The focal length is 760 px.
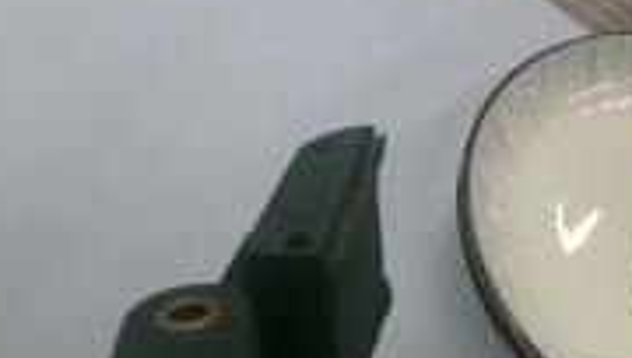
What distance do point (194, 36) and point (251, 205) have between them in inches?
3.35

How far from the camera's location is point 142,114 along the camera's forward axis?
29.3 centimetres

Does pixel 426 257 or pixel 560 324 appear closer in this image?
pixel 560 324

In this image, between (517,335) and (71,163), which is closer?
(517,335)

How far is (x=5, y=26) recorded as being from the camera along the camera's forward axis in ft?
1.034

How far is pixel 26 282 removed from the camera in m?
0.249

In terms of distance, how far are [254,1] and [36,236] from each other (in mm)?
135

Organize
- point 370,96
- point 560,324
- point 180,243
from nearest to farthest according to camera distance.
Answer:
point 560,324, point 180,243, point 370,96

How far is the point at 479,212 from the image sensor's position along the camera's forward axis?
9.25 inches

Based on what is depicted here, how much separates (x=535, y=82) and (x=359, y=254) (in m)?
0.196

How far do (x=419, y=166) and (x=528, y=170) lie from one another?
4.2 centimetres

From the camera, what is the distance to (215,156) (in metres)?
0.283

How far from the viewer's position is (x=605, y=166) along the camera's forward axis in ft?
0.894

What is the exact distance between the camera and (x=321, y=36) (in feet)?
1.066

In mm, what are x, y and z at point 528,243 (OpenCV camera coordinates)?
(71, 22, 246)

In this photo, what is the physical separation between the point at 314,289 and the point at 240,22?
25.9cm

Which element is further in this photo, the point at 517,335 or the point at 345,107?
the point at 345,107

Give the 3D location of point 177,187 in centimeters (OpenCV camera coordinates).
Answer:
(-4.5, 0.3, 27.3)

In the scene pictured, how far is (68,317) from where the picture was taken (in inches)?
9.53

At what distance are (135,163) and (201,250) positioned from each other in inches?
1.69

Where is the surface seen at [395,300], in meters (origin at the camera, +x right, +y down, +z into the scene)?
(0.026, 0.040, 0.250)

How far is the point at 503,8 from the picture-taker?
0.345m

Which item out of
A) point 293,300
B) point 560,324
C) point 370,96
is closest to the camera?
point 293,300
